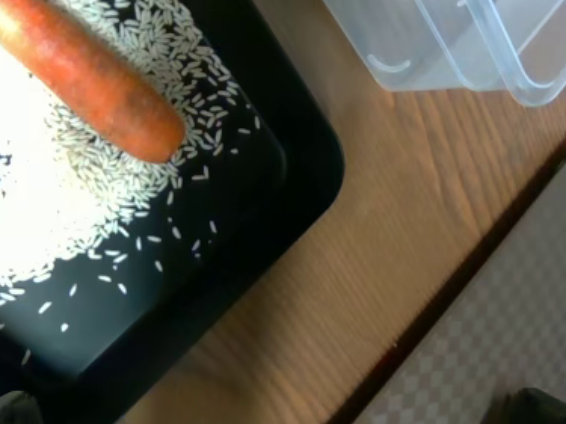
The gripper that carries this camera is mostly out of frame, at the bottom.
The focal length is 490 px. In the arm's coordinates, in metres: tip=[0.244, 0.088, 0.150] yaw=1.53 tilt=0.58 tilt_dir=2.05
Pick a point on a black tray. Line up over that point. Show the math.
Black tray: at (86, 376)
Where the gripper would land: (106, 261)
Error right in the picture ≈ -0.012 m
Error up in the picture ≈ -0.055 m
Picture right, in the arm's axes = (cos(yaw), sin(yaw)) = (cos(1.53), sin(1.53)) = (0.041, 0.999)
Picture up, in the arm's axes = (-sin(yaw), cos(yaw)) = (-0.999, 0.041)
Move = error right × picture right + error up × picture up = -0.012 × (0.041, 0.999) + (-0.055) × (-0.999, 0.041) = (0.054, -0.014) m
Target = tip + move = (0.244, 0.088) + (0.054, -0.014) = (0.298, 0.074) m
Distance to move = √(0.054² + (-0.014)²) = 0.056 m
Lined up before moving (within 0.02 m)? 0.056 ≥ 0.02, so no
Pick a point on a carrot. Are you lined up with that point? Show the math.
Carrot: at (100, 86)
Where the gripper would land: (106, 261)
Error right in the picture ≈ -0.005 m
Error up in the picture ≈ 0.076 m
Picture right, in the arm's axes = (cos(yaw), sin(yaw)) = (cos(1.53), sin(1.53)) = (0.041, 0.999)
Picture up, in the arm's axes = (-sin(yaw), cos(yaw)) = (-0.999, 0.041)
Move = error right × picture right + error up × picture up = -0.005 × (0.041, 0.999) + 0.076 × (-0.999, 0.041) = (-0.076, -0.002) m
Target = tip + move = (0.244, 0.088) + (-0.076, -0.002) = (0.168, 0.086) m
Distance to move = √((-0.076)² + (-0.002)²) = 0.076 m
Lined up (within 0.02 m)? 0.076 ≥ 0.02, so no
